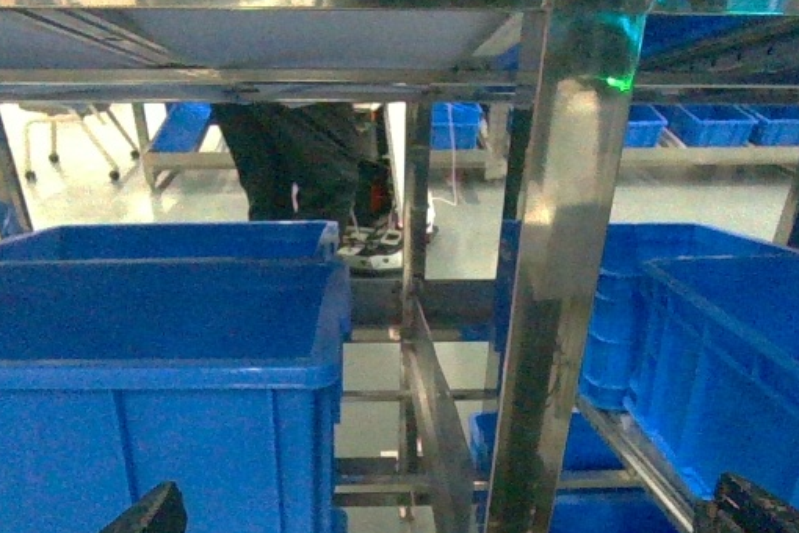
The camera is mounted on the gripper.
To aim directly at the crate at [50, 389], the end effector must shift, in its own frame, down.
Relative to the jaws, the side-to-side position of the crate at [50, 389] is 21.8 cm left.
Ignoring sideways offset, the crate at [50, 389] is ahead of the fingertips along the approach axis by 24.6 cm.
